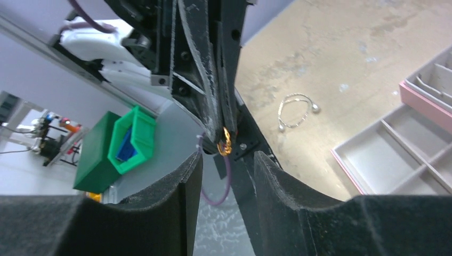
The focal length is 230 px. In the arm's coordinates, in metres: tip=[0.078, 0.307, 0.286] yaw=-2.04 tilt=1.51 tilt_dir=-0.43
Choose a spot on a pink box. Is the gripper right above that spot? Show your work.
Pink box: pixel (435, 113)
Spot straight below the gripper: (340, 228)
Error right in the image ≈ 0.152 m
Error up in the image ≈ 0.101 m
Image right, in the arm's axes = (cos(yaw), sin(yaw)) = (cos(-2.04), sin(-2.04)) = (-0.452, -0.892)
Image up, in the arm's axes = (-sin(yaw), cos(yaw)) = (0.892, -0.452)
Move = error right * image right + error up * image up = 0.152 * (-0.452, -0.892) + 0.101 * (0.892, -0.452) = (0.021, -0.181) m
Target = tip + move = (0.078, 0.307) + (0.021, -0.181) = (0.099, 0.126) m
Distance to move = sqrt(0.021^2 + (-0.181)^2) = 0.182 m
Lined up (within 0.02 m)? 0.182 >= 0.02, so no
